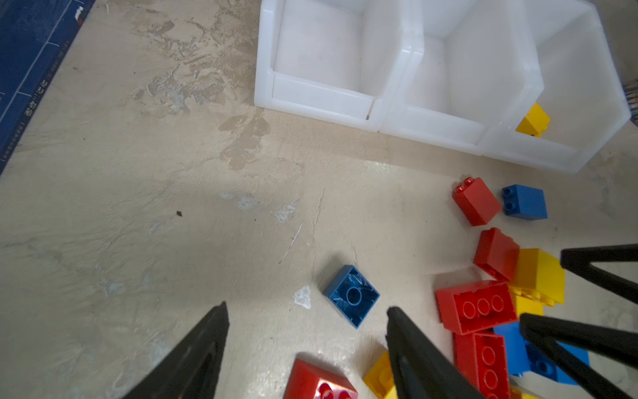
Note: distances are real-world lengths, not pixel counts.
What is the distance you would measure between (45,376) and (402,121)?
324 mm

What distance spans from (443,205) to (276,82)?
21.0 centimetres

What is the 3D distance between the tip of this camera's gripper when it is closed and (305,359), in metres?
0.117

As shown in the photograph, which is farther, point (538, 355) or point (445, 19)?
point (445, 19)

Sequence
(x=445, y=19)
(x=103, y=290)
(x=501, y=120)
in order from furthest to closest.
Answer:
1. (x=445, y=19)
2. (x=501, y=120)
3. (x=103, y=290)

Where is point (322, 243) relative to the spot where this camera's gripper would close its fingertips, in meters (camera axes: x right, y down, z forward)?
(0.014, -0.007, 0.115)

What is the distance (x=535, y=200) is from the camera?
0.255 metres

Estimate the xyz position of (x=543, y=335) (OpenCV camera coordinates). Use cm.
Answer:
(13.8, 7.8, 13.1)

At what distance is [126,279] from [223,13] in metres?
0.265

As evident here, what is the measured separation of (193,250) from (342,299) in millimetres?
128

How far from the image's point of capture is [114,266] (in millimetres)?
171

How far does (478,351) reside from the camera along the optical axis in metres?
0.194

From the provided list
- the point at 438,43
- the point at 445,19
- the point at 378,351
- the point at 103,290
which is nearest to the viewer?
the point at 103,290

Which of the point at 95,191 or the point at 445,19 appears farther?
the point at 445,19

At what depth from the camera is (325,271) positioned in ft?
0.667

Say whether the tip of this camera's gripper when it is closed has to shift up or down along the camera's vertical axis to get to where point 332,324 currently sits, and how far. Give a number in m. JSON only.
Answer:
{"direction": "down", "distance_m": 0.055}

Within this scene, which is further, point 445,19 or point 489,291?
point 445,19

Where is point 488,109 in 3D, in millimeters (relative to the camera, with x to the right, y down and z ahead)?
(187, -80, 231)

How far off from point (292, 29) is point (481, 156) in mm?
268

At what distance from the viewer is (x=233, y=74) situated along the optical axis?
0.764 feet

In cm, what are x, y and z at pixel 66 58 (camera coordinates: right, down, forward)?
(-21.9, -11.4, 20.2)

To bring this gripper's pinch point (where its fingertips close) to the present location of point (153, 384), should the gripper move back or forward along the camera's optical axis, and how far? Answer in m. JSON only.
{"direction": "back", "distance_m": 0.036}

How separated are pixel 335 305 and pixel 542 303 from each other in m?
0.212

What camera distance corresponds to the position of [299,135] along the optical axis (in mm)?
231

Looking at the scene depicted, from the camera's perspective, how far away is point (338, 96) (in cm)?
20.0

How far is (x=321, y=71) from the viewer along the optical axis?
0.827ft

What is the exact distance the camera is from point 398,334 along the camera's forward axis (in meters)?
0.083
